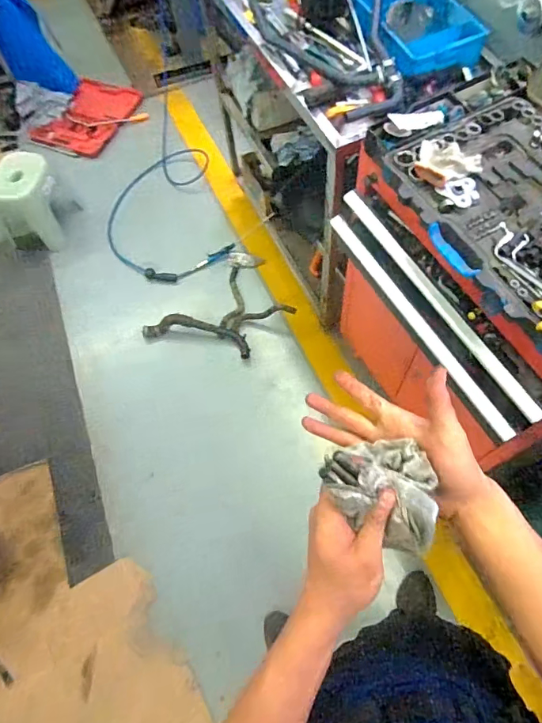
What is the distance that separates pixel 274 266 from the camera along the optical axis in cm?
201.8

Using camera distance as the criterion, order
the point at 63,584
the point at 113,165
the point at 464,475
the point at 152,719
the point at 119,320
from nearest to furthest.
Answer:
the point at 464,475 < the point at 152,719 < the point at 63,584 < the point at 119,320 < the point at 113,165

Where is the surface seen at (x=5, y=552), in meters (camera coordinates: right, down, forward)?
(-0.853, 0.620, 1.503)

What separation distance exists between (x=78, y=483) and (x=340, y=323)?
1.074m

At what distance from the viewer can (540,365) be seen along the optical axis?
0.725m

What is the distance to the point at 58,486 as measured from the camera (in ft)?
5.262

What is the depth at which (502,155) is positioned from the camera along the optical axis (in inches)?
34.15

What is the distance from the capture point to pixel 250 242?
1986 millimetres

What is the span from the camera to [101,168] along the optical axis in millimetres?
2283

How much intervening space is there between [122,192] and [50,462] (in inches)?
51.48

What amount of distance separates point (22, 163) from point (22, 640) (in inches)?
72.19

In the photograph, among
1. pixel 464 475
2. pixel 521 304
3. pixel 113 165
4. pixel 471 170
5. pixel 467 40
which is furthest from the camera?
pixel 113 165

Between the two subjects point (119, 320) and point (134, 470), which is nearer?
point (134, 470)

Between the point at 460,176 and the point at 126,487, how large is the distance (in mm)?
1377

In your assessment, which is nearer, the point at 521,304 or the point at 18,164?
the point at 521,304

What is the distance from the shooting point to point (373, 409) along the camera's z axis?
0.457m

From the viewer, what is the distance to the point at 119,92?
2450 mm

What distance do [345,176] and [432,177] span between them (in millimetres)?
308

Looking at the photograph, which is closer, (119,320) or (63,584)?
(63,584)

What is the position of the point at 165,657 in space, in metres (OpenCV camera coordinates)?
(-0.307, 0.876, 1.336)

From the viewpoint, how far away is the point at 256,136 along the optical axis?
152.4 cm

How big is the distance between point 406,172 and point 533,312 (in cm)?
35.5

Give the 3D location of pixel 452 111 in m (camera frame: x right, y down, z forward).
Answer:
(0.367, -0.502, 0.878)
